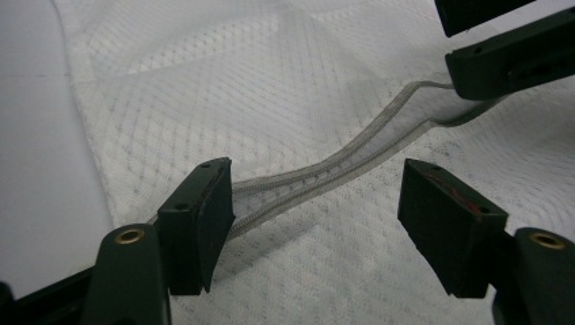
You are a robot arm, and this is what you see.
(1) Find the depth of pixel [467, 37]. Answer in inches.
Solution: About 8.7 in
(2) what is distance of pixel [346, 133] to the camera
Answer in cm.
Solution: About 15.5 cm
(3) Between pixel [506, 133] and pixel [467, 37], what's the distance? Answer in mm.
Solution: About 98 mm
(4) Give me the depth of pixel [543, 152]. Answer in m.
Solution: About 0.156 m
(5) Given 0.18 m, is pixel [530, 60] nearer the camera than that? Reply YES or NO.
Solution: YES
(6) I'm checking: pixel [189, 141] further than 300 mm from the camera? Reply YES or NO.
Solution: NO
